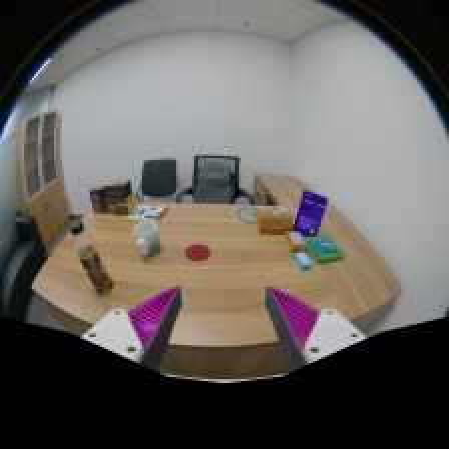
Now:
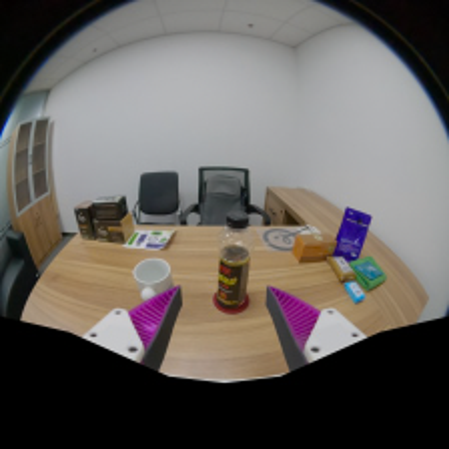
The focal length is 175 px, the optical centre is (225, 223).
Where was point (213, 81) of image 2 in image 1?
[209, 77]
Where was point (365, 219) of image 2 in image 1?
[322, 201]
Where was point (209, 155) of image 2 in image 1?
[205, 144]
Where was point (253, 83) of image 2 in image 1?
[247, 78]
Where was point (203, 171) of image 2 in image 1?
[198, 159]
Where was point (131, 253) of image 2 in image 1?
[133, 222]
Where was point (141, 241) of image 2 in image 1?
[141, 214]
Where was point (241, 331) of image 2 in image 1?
[200, 271]
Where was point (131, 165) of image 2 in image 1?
[135, 153]
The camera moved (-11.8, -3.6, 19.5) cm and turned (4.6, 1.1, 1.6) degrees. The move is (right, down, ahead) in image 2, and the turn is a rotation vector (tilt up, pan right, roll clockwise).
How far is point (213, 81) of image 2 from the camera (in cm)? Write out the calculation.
In image 1: (209, 77)
Lens distortion: too large to triangulate
Estimated depth ≈ 127.6 cm
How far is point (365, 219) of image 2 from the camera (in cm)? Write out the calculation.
In image 1: (322, 201)
Lens distortion: too large to triangulate
Estimated depth ≈ 49.3 cm
